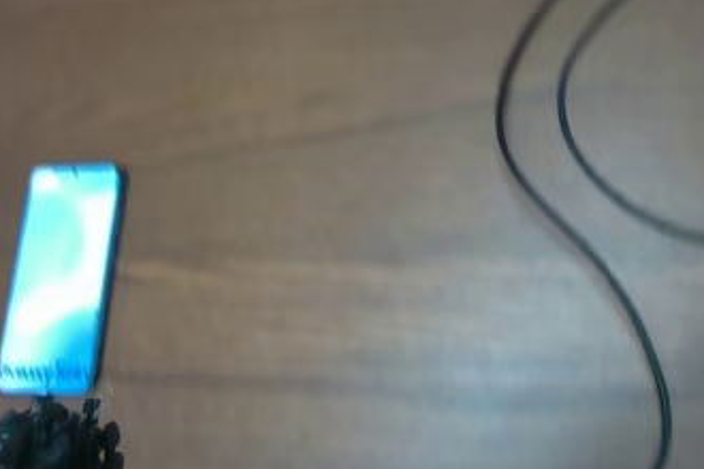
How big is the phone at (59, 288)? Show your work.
True span ≈ 15.9 cm
Edge pixels: (44, 392), (77, 164)
Span in pixels = √((77 − 44)² + (392 − 164)²) = 230 px
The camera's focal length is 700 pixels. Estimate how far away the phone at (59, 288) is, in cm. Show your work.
Depth = focal length × true span / span in pixels = 700 × 15.9 / 230 = 48.4 cm
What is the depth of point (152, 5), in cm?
53.9
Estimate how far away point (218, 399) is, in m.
0.442
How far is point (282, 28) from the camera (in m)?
0.510
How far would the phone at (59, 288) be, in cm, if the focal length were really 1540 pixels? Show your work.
Depth = focal length × true span / span in pixels = 1540 × 15.9 / 230 = 106.5 cm
